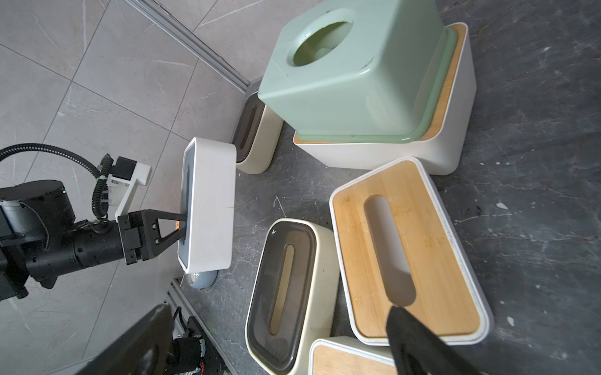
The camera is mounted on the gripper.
- Where along the depth axis is the surface at 416,75, counting from the camera, in cm?
= 21.7
- What's the depth to the surface at 367,313, in cm?
= 25.2
- Can you tell how much farther the camera is from the surface at 246,69 than from the surface at 372,178, in cm?
= 49.4
- Which is nearer in depth, the surface at 249,258 or the surface at 301,260?
= surface at 301,260
- Camera distance of the surface at 441,120, in cm?
= 22.7
- Please compute the straight-line distance between the surface at 441,120 and the surface at 416,75. Measure in cm.
= 4.8
- Estimate the real-world distance between the surface at 246,69 and the surface at 372,178. Measure in cm.
= 69.2
